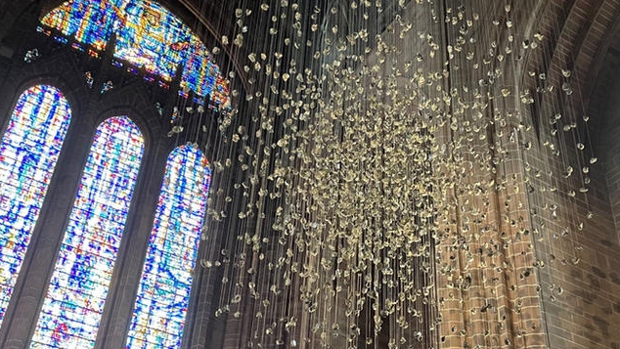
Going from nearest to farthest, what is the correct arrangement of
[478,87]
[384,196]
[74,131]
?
[384,196]
[478,87]
[74,131]

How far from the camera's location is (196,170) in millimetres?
12436

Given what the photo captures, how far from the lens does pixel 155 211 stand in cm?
1151

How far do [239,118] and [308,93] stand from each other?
14.8 ft

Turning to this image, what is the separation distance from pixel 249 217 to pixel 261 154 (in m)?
1.98

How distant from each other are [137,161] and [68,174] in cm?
125

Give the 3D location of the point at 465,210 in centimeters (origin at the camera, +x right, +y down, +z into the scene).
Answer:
(175, 41, 807)

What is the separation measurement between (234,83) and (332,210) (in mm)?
6313

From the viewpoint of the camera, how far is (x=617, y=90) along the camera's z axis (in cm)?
1026

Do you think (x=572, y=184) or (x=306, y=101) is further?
(x=306, y=101)

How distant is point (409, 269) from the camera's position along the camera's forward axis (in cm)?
689

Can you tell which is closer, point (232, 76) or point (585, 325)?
point (585, 325)

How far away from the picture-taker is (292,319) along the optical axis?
7.57m

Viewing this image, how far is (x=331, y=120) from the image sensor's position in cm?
822

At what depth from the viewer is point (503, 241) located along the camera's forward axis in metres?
7.81

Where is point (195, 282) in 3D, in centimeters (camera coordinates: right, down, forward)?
(-177, 166, 1129)

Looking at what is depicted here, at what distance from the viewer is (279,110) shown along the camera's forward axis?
7.61 metres

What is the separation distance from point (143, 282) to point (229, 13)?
5.55 metres

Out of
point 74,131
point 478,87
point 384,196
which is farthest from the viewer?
point 74,131

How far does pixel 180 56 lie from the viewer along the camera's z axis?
1370 cm

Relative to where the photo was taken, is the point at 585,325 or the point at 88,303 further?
the point at 88,303

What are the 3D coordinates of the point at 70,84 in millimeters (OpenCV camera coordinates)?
(-3876, -1463, 11939)

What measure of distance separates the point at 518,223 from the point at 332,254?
2.25 metres
